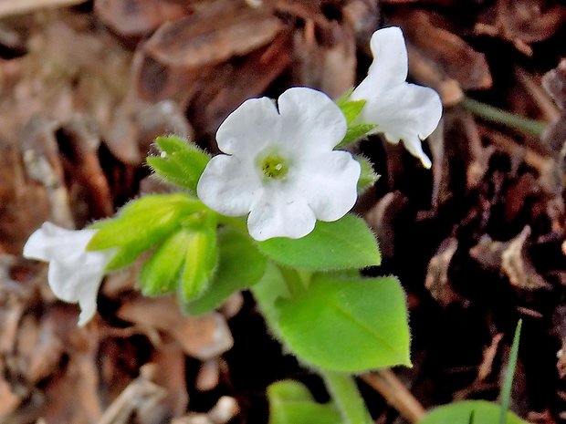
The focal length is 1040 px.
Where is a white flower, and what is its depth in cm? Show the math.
Location: (281, 164)
Opposite edges: (212, 208), (345, 126)
Size in the image = √((345 - 212)² + (208 - 126)²) = 156 px
Real size ≈ 1.5 cm
Distance = focal length × real size / size in the image = 1040 × 1.5 / 156 = 10.0 cm
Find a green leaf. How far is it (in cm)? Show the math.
Location: (348, 324)
Opposite edges: (278, 320), (408, 326)
Size in the image = √((408 - 278)² + (326 - 320)²) = 130 px
Real size ≈ 1.4 cm
Distance = focal length × real size / size in the image = 1040 × 1.4 / 130 = 11.2 cm
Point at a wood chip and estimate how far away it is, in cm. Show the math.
Location: (212, 36)
Opposite edges: (146, 49), (279, 22)
Size in the image = √((279 - 146)² + (49 - 22)²) = 136 px
Real size ≈ 1.7 cm
Distance = focal length × real size / size in the image = 1040 × 1.7 / 136 = 13.0 cm
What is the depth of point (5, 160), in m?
0.133
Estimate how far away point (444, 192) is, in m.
0.121
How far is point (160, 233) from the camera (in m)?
0.112
